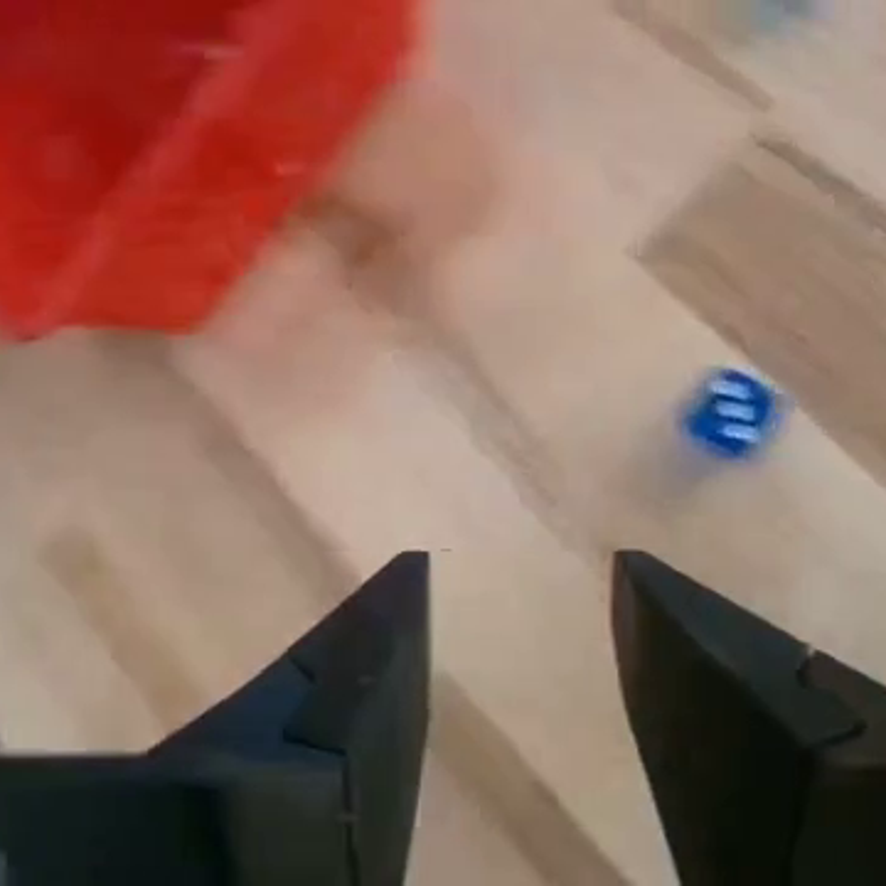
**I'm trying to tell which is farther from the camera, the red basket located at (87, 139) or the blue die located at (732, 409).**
the red basket

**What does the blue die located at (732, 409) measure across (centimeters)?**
1.5 cm

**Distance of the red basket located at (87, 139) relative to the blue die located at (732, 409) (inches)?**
6.7 in

